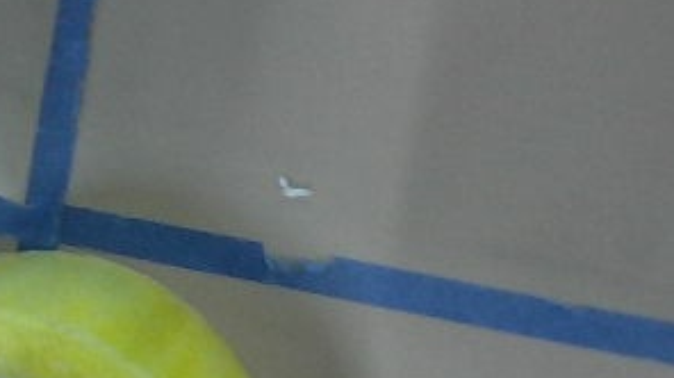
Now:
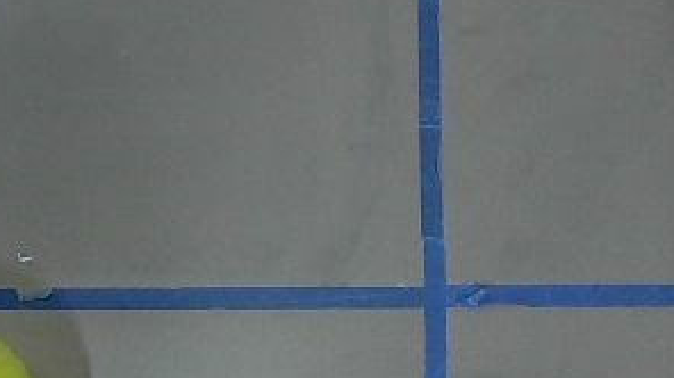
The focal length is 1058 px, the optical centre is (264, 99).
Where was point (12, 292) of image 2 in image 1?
[256, 249]
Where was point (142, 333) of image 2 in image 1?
[490, 375]
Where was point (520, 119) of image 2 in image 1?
out of view
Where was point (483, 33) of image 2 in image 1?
out of view
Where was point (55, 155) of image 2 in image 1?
[388, 4]
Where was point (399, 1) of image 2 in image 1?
out of view
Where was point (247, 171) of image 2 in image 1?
out of view
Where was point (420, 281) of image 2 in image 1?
out of view
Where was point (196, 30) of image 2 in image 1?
out of view
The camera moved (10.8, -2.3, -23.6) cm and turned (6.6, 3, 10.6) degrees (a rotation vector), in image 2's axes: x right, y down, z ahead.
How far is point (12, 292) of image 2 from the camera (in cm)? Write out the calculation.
Match in image 1: (256, 249)
Lens distortion: small
With the camera's turn undone = (256, 249) rotated by (-6.6, -3, -10.6) degrees = (240, 380)
Disparity in x = 240 - 12 = 228 px
Pixels from centre = 240 - 264 = -24 px
Depth = (focal length * move right - pixels from centre * move ahead) / disparity = (1058 * 10.8 - (-24) * (-23.6)) / 228 = (11426.4 - 566.4) / 228 = 10860 / 228 = 47.6 cm
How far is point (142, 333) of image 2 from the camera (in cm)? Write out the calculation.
Match in image 1: (490, 375)
Lens distortion: small
With the camera's turn undone = (490, 375) rotated by (-6.6, -3, -10.6) degrees = (499, 462)
Disparity in x = 499 - 142 = 357 px
Pixels from centre = 499 - 264 = 235 px
Depth = (focal length * move right - pixels from centre * move ahead) / disparity = (1058 * 10.8 - 235 * (-23.6)) / 357 = (11426.4 - (-5546)) / 357 = 16972.4 / 357 = 47.5 cm
